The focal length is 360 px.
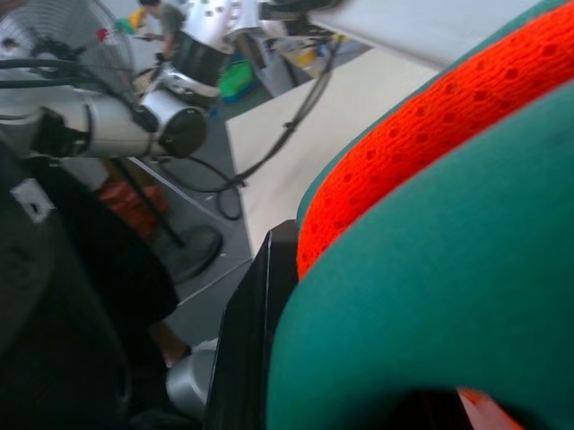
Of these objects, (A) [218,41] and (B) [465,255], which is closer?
(B) [465,255]

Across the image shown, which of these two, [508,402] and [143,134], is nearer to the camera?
[508,402]

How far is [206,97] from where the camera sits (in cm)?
39.6

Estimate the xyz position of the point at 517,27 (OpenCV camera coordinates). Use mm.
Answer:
(40, -32, 59)

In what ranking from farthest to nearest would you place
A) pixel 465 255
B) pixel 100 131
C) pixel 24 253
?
pixel 100 131 → pixel 24 253 → pixel 465 255

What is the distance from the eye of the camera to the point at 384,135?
6.2 centimetres

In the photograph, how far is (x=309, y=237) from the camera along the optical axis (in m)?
0.067

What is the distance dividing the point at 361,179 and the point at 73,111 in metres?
0.331

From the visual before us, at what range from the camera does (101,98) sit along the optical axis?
33.4cm

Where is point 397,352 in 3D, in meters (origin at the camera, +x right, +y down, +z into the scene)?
(0.017, 0.020, 0.051)

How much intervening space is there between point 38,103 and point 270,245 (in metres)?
0.308

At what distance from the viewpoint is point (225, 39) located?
36.0 centimetres

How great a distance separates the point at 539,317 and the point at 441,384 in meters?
0.018

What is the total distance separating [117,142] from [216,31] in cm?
15.0

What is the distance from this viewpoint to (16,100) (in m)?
0.276

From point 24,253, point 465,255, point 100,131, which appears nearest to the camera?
point 465,255

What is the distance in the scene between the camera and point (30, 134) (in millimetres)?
287

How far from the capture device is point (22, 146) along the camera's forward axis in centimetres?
28.4

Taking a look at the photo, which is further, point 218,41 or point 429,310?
point 218,41

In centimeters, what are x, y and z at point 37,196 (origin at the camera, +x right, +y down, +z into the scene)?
(-16.3, -1.2, 23.3)

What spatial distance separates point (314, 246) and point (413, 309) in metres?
0.022

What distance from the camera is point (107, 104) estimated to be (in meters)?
0.337
